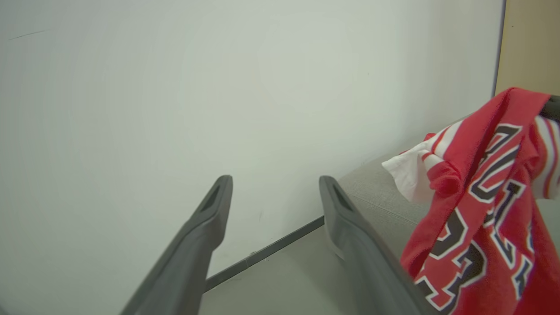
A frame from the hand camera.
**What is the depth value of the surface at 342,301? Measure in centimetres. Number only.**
65.0

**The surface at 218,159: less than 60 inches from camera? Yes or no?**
Yes

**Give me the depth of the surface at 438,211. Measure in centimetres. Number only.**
19.0

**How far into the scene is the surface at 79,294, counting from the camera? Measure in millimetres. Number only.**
587

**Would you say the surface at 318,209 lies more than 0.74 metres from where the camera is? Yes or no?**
Yes

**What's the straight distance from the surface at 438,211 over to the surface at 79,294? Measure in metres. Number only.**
0.904

